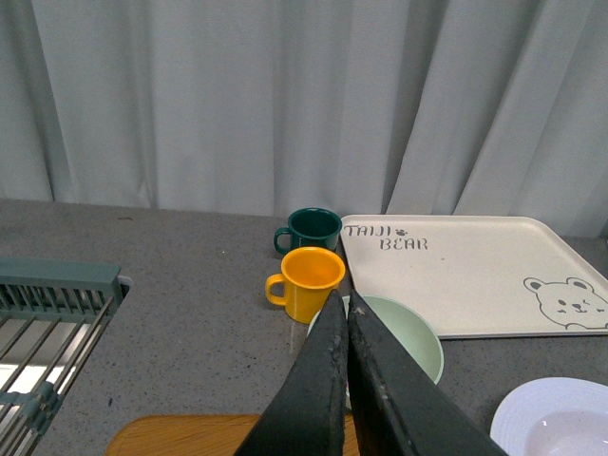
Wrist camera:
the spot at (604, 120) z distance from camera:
570 millimeters.
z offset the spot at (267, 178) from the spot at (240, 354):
216 millimeters.
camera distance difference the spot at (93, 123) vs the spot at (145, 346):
159 millimeters.
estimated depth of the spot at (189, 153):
613 millimeters.
